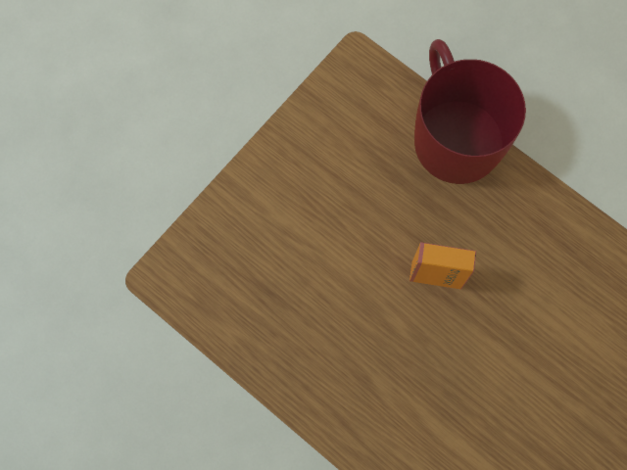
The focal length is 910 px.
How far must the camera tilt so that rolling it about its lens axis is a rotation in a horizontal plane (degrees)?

~16 deg

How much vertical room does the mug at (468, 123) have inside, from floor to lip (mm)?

~75 mm

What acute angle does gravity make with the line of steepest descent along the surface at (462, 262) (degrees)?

~89 deg

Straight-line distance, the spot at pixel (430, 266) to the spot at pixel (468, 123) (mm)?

~166 mm

